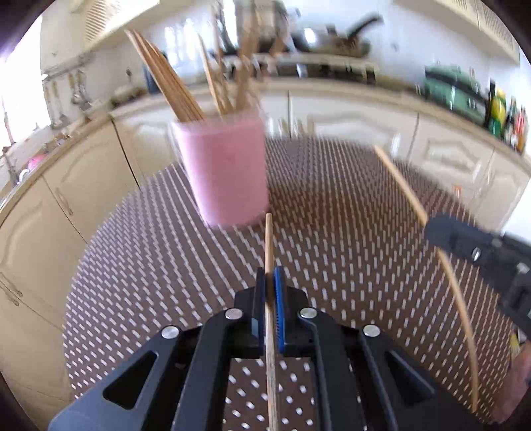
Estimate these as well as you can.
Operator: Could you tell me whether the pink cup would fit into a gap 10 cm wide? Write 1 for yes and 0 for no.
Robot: 1
